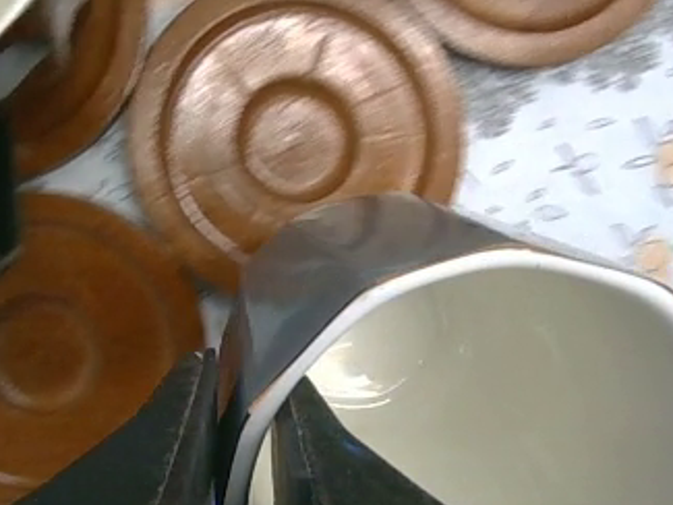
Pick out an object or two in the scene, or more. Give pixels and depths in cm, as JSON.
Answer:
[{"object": "pale-lined cup", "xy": [518, 394], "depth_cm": 17.6}]

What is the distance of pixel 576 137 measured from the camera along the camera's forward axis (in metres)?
0.291

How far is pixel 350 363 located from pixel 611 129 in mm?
145

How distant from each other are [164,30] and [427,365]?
135 mm

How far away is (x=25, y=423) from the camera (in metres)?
0.257

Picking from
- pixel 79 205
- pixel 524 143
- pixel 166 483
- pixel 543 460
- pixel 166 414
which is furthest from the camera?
pixel 524 143

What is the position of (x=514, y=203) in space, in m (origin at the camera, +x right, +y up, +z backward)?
(0.061, 0.017, -0.288)

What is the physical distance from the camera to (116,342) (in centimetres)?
25.9

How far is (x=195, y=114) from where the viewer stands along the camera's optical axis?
0.849 ft

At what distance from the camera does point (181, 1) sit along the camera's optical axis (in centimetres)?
26.3

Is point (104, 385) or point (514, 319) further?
point (104, 385)

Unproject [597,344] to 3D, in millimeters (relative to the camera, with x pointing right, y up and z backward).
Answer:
(46, -16, -149)

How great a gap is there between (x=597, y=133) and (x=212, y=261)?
0.141 metres

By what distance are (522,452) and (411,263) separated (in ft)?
0.238

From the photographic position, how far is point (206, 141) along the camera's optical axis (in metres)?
0.260

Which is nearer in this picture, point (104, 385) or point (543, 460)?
point (543, 460)

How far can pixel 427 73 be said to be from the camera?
26.9 cm

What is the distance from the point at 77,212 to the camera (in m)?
0.253
